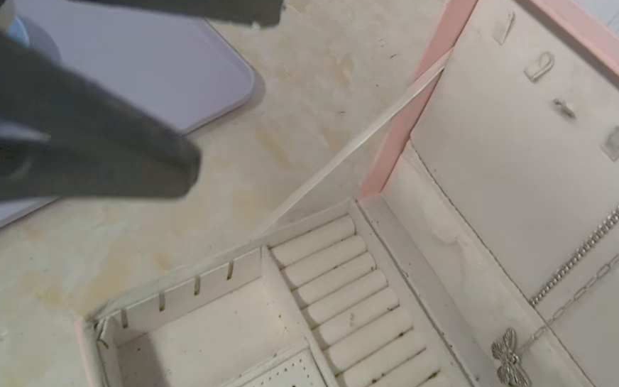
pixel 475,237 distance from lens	10.6 in
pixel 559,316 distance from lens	9.0 in
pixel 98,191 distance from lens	4.6 in
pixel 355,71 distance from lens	19.3 in
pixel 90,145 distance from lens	3.9 in
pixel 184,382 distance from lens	12.0 in
